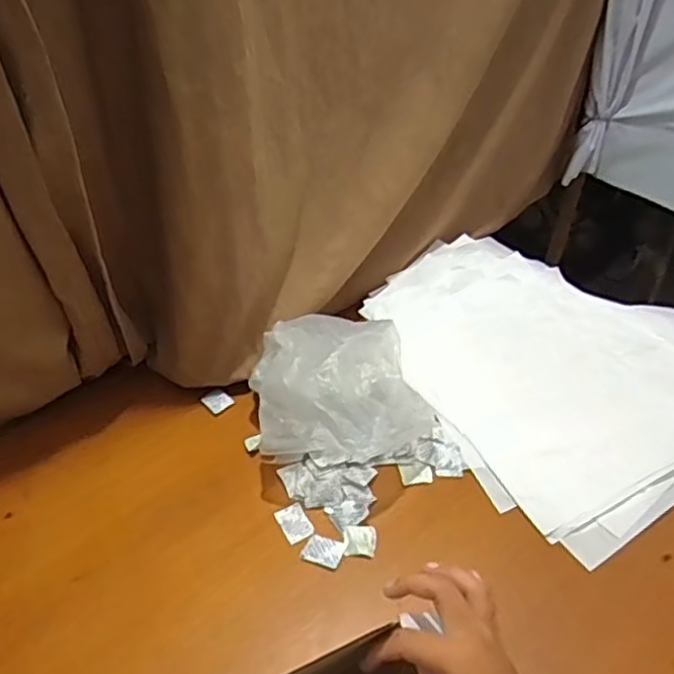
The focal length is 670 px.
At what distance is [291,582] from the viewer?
64.3cm

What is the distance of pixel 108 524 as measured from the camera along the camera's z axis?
2.266ft

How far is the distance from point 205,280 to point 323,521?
281 mm

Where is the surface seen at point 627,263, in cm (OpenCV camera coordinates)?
(73.9, -18.6, 169.8)

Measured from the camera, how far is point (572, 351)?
2.660ft

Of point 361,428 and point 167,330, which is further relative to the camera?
point 167,330

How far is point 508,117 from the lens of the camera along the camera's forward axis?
3.126 ft

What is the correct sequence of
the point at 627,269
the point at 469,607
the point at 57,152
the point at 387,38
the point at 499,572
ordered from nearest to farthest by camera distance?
the point at 469,607 → the point at 57,152 → the point at 499,572 → the point at 387,38 → the point at 627,269

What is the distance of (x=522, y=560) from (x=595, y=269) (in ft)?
4.382

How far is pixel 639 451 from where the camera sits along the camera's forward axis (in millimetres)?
723

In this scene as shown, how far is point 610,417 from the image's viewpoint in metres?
0.750

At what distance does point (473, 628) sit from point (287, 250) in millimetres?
487

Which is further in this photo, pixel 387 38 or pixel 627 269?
pixel 627 269

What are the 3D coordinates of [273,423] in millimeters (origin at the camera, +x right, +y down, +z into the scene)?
(-65, 89, 681)

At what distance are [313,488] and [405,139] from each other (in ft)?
1.436

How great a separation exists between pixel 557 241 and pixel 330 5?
795 millimetres

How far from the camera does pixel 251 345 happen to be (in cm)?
80.0

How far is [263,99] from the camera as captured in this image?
64.4cm

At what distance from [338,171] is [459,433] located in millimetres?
336

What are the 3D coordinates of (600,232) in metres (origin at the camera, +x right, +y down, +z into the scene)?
(0.688, -0.273, 1.746)

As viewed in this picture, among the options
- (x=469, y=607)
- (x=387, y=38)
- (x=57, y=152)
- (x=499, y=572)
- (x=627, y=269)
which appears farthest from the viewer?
(x=627, y=269)

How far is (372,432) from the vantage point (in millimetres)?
660

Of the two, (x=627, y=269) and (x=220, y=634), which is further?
(x=627, y=269)
